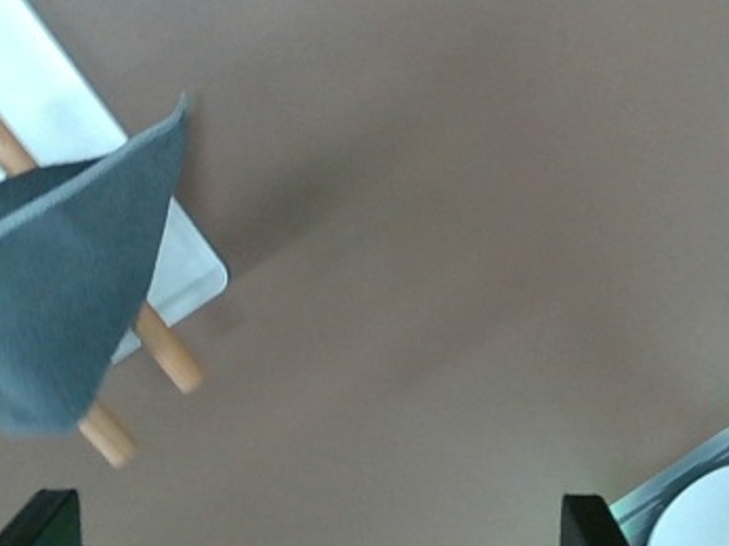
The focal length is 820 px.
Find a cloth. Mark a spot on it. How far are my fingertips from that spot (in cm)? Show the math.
Where the fingertips would meet: at (323, 510), depth: about 16.4 cm
Cloth: at (28, 267), depth: about 35.0 cm
Ahead = object depth - fingertip depth = 35.0 - 16.4 = 18.6 cm
Right of the fingertips: about -13.9 cm
Down from the fingertips: about -3.4 cm
Distance = sqrt(ahead^2 + right^2 + down^2) = sqrt(18.6^2 + (-13.9)^2 + (-3.4)^2) = 23.5 cm
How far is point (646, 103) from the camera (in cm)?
53.9
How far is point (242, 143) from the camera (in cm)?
48.8
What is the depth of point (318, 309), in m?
0.529
